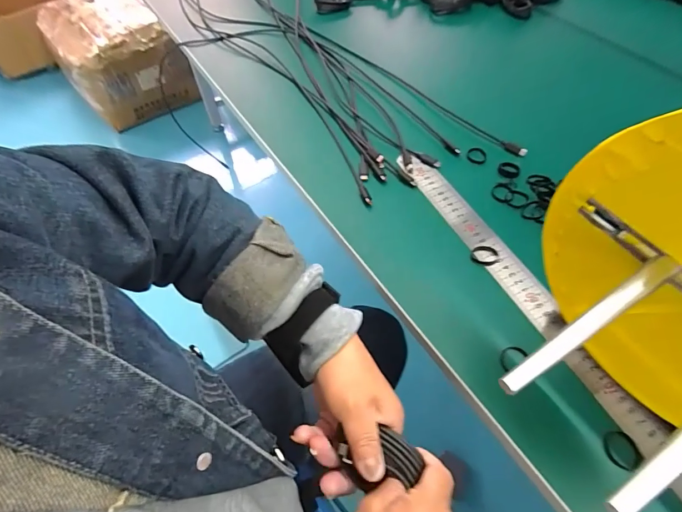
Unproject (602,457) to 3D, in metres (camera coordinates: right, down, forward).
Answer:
(0.205, 0.158, 0.293)

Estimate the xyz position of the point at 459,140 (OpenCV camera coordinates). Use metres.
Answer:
(0.158, -0.154, 0.509)

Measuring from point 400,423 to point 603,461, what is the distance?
16.3 cm

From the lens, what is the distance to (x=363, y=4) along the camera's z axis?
2.588 feet

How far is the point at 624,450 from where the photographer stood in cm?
29.6

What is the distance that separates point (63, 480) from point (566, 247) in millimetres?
289

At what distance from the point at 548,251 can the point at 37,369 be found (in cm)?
28.6

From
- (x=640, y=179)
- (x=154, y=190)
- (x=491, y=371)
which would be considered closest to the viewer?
(x=640, y=179)

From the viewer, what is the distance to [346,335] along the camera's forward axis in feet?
0.986

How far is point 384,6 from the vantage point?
2.611 feet

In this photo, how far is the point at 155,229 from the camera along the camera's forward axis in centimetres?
26.9

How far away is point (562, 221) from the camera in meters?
0.245

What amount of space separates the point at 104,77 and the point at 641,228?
1.980m

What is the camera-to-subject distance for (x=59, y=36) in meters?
1.754

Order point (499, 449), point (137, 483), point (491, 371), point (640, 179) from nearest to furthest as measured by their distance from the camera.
point (137, 483), point (640, 179), point (491, 371), point (499, 449)

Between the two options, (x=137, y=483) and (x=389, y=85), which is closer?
(x=137, y=483)

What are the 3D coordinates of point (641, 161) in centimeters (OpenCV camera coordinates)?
(15.0, -4.7, 18.9)

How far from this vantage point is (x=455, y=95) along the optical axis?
861 millimetres

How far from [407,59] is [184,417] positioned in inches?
32.30

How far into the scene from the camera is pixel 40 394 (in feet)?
0.435

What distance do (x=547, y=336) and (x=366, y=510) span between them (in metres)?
0.225

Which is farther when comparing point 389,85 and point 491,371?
point 389,85

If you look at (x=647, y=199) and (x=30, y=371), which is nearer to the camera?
(x=30, y=371)
